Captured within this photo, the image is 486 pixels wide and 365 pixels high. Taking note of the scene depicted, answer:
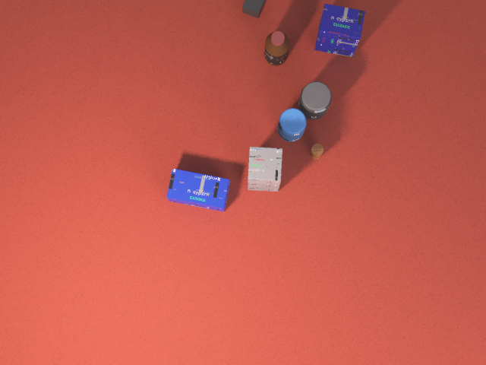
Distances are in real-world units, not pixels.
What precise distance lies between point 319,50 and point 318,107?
19.2 cm

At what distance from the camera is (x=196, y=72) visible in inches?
93.72

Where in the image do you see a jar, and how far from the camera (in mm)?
[291, 125], 2259 mm

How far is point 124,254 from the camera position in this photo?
2.33m

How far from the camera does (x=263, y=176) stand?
84.62 inches

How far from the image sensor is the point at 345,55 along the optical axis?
2.38m

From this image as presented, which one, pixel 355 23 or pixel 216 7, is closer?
pixel 355 23

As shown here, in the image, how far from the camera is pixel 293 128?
225.8 centimetres

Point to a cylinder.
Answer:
[316, 151]

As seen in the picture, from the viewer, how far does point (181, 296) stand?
7.584 ft

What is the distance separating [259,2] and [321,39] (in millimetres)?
186

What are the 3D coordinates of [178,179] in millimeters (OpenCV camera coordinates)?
(-146, -8, 2267)

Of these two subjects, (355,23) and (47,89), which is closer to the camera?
(355,23)

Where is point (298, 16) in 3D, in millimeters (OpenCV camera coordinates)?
(133, -400, 2398)

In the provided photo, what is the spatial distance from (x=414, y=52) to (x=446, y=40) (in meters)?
0.08

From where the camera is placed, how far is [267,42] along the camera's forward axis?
2271 mm

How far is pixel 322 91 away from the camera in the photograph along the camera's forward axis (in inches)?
89.06

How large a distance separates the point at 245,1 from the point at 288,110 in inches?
11.73
